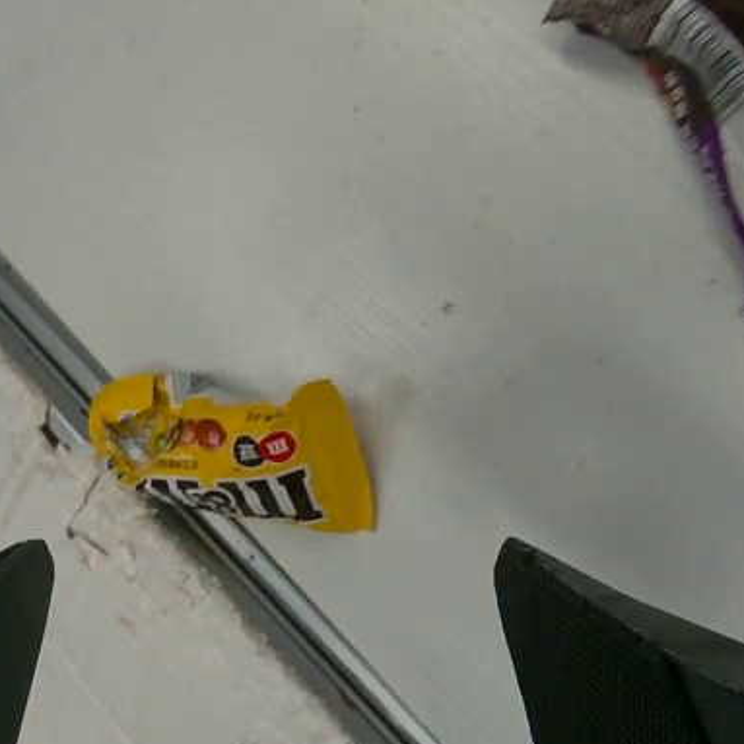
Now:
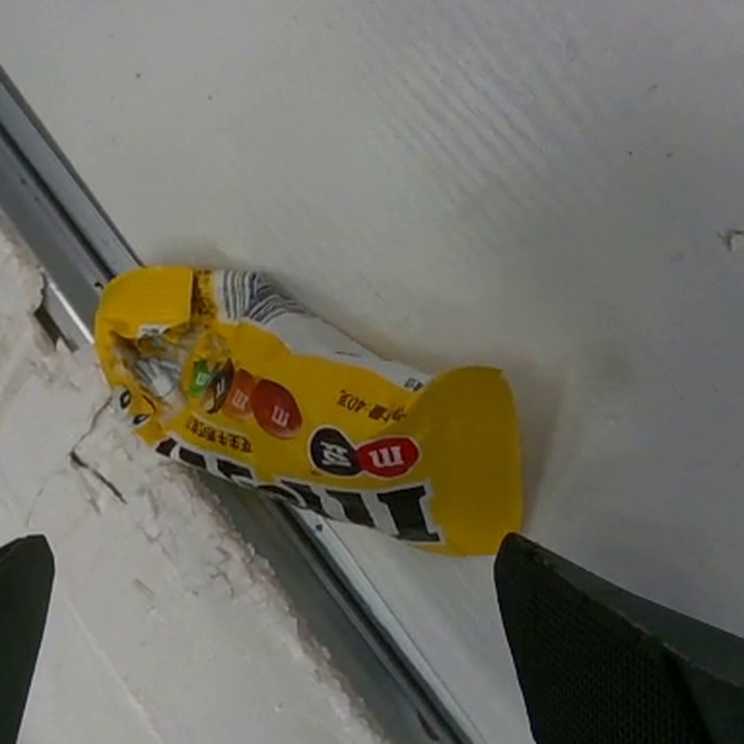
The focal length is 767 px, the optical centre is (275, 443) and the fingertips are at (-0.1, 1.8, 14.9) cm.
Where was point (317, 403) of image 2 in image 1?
[234, 422]
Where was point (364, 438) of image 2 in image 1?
[262, 434]
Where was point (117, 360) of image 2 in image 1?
[106, 437]
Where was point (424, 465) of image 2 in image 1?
[300, 452]
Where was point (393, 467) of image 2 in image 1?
[282, 453]
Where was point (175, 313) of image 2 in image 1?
[143, 401]
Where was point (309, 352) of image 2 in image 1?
[227, 402]
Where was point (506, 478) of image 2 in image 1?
[353, 460]
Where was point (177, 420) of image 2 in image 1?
[148, 468]
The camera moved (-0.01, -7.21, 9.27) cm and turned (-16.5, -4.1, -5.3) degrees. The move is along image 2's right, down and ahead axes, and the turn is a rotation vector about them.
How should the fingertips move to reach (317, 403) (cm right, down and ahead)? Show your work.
Match in image 1: (234, 422)
Lens distortion: small
Corrected for the turn = (234, 422) rotated by (16.5, 4.1, 5.3) degrees = (301, 192)
Shift in y = 192 - 403 = -211 px
Pixels from centre = 192 - 443 = -251 px
Depth = (focal length × move down - pixels from centre × move ahead) / shift = (767 × (-7.21) - (-251) × 9.27) / (-211) = (-5530.07 - (-2326.77)) / (-211) = -3203.3 / (-211) = 15.2 cm
Right of the camera = (x - centre x) × depth / focal length = (317 - 275) × 15.2 / 767 = 0.8 cm
Down from the camera = (y - centre y) × depth / focal length = (403 - 443) × 15.2 / 767 = -0.8 cm
From the fingertips = (right, down, depth) - fingertips = (0.8, -0.8, 15.2) - (-0.1, 1.8, 14.9) = (0.9, -2.6, 0.3) cm
Between the fingers? no
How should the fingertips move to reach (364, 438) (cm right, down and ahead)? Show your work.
Match in image 1: (262, 434)
Lens distortion: small
Corrected for the turn = (262, 434) rotated by (16.5, 4.1, 5.3) degrees = (329, 207)
Shift in y = 207 - 438 = -231 px
Pixels from centre = 207 - 443 = -236 px
Depth = (focal length × move down - pixels from centre × move ahead) / shift = (767 × (-7.21) - (-236) × 9.27) / (-231) = (-5530.07 - (-2187.72)) / (-231) = -3342.35 / (-231) = 14.5 cm
Right of the camera = (x - centre x) × depth / focal length = (364 - 275) × 14.5 / 767 = 1.7 cm
Down from the camera = (y - centre y) × depth / focal length = (438 - 443) × 14.5 / 767 = -0.1 cm
From the fingertips = (right, down, depth) - fingertips = (1.7, -0.1, 14.5) - (-0.1, 1.8, 14.9) = (1.8, -1.9, -0.4) cm
Between the fingers? maybe
